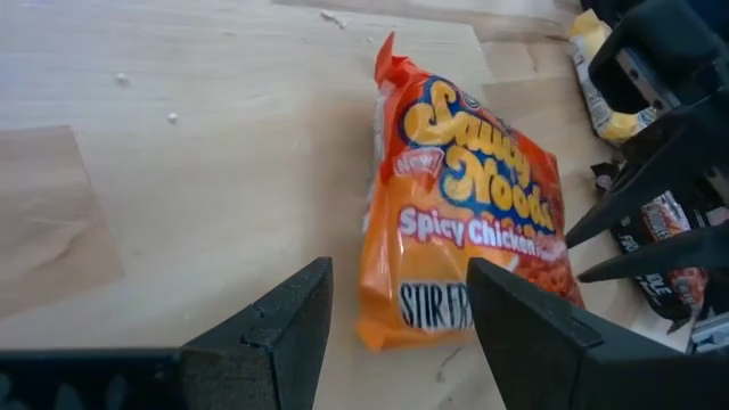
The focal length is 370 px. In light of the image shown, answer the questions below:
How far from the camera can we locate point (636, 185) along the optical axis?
172mm

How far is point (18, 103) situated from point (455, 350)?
16.7cm

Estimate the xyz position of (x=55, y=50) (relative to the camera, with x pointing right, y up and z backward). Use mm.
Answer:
(-85, 43, -99)

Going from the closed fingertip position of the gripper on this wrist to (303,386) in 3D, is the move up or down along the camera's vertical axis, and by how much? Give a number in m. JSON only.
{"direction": "down", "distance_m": 0.018}

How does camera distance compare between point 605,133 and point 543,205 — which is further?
point 605,133

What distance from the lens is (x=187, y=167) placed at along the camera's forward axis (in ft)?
0.367

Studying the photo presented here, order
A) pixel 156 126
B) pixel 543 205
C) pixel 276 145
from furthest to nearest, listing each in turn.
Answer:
pixel 543 205
pixel 276 145
pixel 156 126

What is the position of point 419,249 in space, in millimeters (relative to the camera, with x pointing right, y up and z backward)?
(16, -13, -116)

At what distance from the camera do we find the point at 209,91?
0.122 meters

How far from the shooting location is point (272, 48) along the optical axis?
142 mm

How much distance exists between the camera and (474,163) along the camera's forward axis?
0.446 feet

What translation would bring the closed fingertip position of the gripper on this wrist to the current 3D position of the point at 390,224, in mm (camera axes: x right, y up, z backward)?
(-3, 14, -8)

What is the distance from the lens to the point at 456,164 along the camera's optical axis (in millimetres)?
131

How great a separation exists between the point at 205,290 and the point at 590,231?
17.1cm

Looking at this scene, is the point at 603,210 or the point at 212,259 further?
the point at 603,210

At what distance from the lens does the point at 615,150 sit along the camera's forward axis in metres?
0.351

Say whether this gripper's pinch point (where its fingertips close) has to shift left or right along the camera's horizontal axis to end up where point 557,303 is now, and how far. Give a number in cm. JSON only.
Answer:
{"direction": "right", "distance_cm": 2.9}

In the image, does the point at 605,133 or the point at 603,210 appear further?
the point at 605,133

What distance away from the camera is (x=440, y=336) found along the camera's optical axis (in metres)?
0.115

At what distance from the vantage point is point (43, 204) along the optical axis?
0.089 metres

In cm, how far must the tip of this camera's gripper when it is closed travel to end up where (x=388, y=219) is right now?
1.8

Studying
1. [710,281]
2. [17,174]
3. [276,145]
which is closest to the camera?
[17,174]

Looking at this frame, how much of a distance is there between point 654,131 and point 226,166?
19.9cm

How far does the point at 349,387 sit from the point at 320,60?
0.128 metres

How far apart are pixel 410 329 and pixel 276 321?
0.056m

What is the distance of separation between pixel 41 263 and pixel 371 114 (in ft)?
0.410

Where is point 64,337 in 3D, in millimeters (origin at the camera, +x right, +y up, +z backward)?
(-71, -30, -85)
